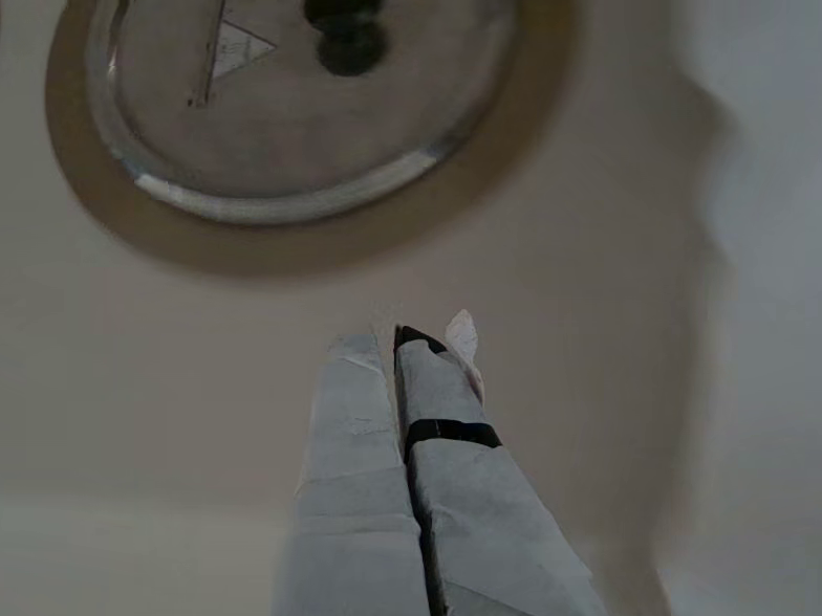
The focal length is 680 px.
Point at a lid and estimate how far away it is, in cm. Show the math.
Location: (294, 136)
Edge pixels: (92, 112), (482, 112)
Span in pixels = 482 - 92 = 390 px
Actual span ≈ 23.3 cm
Distance = focal length · actual span / span in pixels = 680 · 23.3 / 390 = 40.6 cm
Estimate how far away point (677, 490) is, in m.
0.29
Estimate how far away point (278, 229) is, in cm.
37.2
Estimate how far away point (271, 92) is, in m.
0.39
